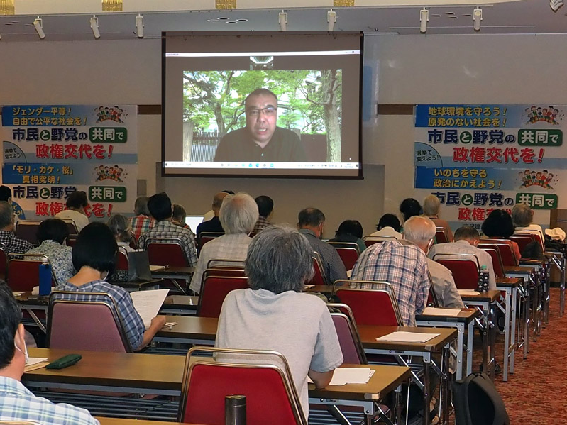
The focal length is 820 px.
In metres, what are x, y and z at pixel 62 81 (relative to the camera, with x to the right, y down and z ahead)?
(-3.40, -2.02, 12.63)

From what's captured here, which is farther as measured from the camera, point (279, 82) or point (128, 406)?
point (279, 82)

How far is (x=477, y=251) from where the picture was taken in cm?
629

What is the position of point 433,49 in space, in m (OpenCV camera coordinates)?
(2.10, -2.28, 11.40)

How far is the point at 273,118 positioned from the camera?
11768 mm

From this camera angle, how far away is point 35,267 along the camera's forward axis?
5501 mm

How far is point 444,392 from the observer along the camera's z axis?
162 inches

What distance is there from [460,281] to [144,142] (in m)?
7.39

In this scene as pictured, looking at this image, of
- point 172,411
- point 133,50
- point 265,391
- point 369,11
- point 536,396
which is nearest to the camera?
point 265,391

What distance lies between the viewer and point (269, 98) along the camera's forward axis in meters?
11.8

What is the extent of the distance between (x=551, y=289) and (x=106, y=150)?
6.86m

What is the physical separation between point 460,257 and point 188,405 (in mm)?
4052

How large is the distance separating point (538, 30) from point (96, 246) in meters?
8.74

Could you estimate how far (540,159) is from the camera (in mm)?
11200

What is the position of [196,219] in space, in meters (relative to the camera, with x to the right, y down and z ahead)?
(-1.30, 0.11, 12.30)

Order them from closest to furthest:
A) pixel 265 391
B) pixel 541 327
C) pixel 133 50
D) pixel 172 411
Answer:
pixel 265 391
pixel 172 411
pixel 541 327
pixel 133 50

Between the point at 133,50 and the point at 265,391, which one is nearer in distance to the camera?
the point at 265,391

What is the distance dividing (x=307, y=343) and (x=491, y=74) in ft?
30.7

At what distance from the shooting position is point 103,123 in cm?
1257

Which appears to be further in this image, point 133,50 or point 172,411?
point 133,50

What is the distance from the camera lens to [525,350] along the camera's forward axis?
6832 mm

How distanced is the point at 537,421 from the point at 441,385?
115 cm

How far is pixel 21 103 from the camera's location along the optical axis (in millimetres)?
12839
